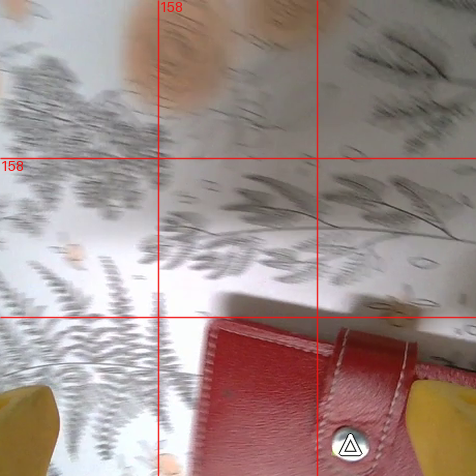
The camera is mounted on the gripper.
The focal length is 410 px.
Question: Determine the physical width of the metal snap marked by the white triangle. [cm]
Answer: Close to 1.0 cm.

